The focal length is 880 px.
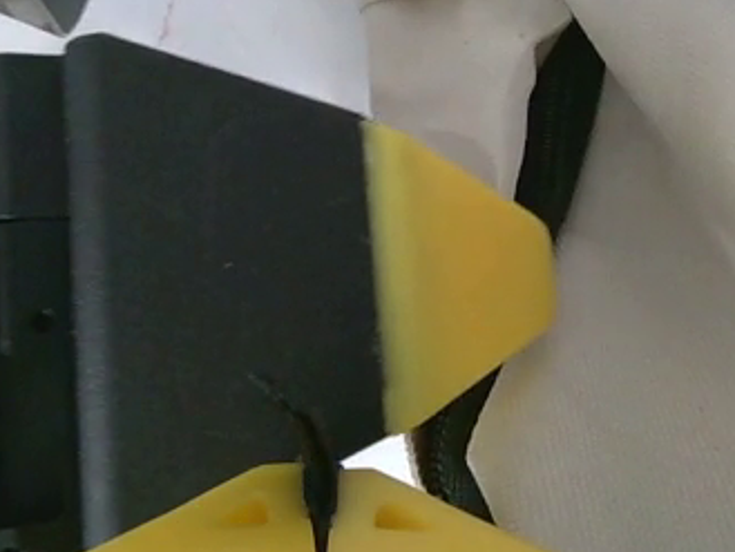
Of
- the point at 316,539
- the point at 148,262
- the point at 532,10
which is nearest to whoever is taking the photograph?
the point at 316,539

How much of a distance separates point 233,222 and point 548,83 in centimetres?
13.5

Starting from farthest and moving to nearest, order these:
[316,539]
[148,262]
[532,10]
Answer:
[532,10] → [148,262] → [316,539]

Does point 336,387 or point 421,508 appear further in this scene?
point 336,387

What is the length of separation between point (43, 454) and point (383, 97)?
0.563 feet

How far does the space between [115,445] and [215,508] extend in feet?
0.060

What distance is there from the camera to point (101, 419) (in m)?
0.094

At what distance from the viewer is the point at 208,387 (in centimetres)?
9.9

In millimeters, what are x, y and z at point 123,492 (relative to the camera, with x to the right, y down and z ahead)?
(-26, 23, 94)

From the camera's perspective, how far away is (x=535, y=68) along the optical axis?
217mm

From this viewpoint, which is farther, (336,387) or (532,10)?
(532,10)

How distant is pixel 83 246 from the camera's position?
0.314ft

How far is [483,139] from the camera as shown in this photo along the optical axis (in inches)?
8.85

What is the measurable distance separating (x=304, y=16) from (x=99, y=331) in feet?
0.727

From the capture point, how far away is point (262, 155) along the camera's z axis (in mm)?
104

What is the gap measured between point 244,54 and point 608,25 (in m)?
0.157

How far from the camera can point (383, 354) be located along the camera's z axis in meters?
0.109

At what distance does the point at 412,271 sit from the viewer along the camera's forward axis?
11.2 cm

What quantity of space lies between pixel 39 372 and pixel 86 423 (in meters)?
0.013

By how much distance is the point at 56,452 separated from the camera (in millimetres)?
104

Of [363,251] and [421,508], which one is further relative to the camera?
[363,251]

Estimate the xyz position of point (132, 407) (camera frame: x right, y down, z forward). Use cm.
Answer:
(-2.5, 1.4, 9.5)

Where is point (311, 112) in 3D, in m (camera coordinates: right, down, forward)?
(-0.007, -0.020, 0.107)
